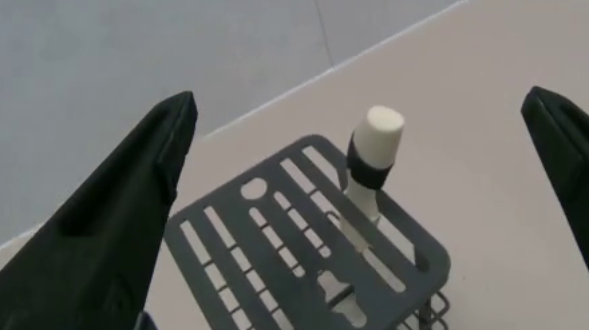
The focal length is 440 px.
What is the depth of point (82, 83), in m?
0.575
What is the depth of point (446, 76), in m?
0.778
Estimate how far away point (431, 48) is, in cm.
82.8
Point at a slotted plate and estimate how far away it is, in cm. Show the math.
Pixel: (269, 261)
Endpoints: (207, 320), (397, 204)
Size in the image = √((397 − 207)² + (320 − 204)²) = 223 px
True size ≈ 12.4 cm
Depth = focal length × true size ÷ size in the image = 440 × 12.4 ÷ 223 = 24.5 cm
